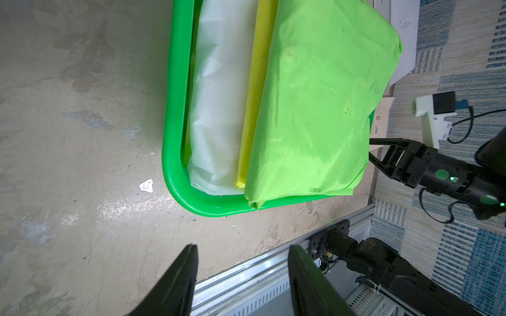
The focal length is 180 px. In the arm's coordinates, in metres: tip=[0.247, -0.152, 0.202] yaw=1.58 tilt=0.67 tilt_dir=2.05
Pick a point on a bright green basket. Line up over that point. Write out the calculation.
Bright green basket: pixel (201, 203)
Spot straight below the gripper: (193, 197)
Error right in the image ~ 0.007 m
Error up in the image ~ -0.007 m
Image right, in the arm's axes = (cos(yaw), sin(yaw)) = (cos(1.58), sin(1.58)) = (-0.009, 1.000)
Image up, in the arm's axes = (-sin(yaw), cos(yaw)) = (-1.000, -0.009)
Move = error right * image right + error up * image up = 0.007 * (-0.009, 1.000) + (-0.007) * (-1.000, -0.009) = (0.007, 0.007) m
Goal = tip + move = (0.247, -0.152) + (0.007, 0.007) = (0.254, -0.145) m
Length of the move = sqrt(0.007**2 + 0.007**2) = 0.010 m
Lined up already (within 0.02 m)? 0.010 < 0.02, so yes
